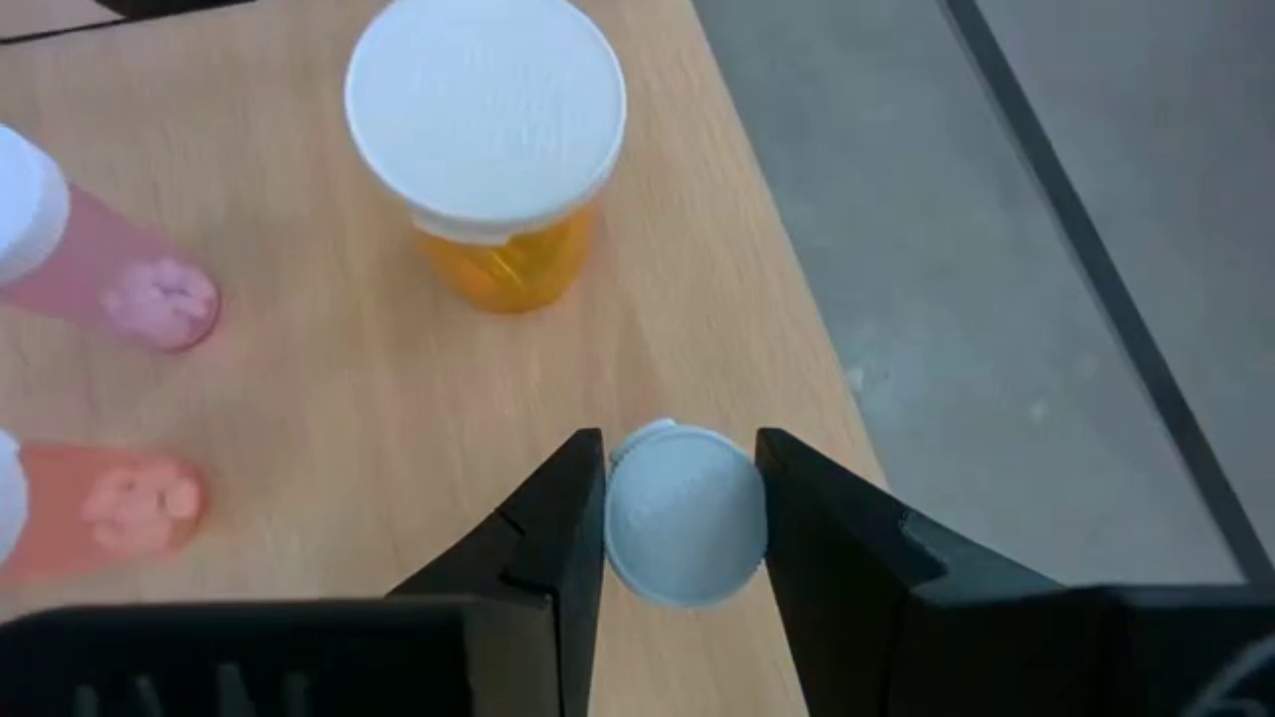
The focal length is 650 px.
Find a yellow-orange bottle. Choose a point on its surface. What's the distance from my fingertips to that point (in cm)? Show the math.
Where the fingertips would meet: at (695, 462), depth ~ 10.9 cm
Yellow-orange bottle: at (491, 172), depth ~ 10.1 cm
Ahead = object depth - fingertip depth = 10.1 - 10.9 = -0.8 cm
Right of the fingertips ~ -3.3 cm
Down from the fingertips ~ -4.7 cm
Total distance = sqrt(ahead**2 + right**2 + down**2) = sqrt((-0.8)**2 + (-3.3)**2 + (-4.7)**2) = 5.8 cm
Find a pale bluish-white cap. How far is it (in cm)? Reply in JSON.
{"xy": [684, 512], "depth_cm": 9.6}
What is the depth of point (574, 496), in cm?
7.9
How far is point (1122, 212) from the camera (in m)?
1.373
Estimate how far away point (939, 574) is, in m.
0.062
